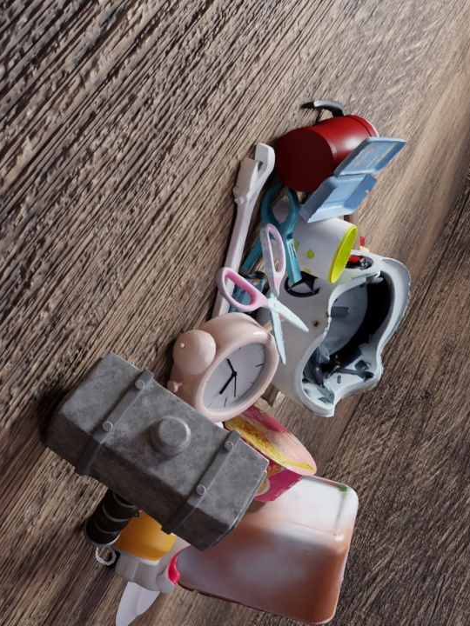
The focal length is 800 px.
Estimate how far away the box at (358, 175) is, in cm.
99.8
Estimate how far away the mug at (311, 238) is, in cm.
105.7
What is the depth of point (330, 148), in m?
0.98
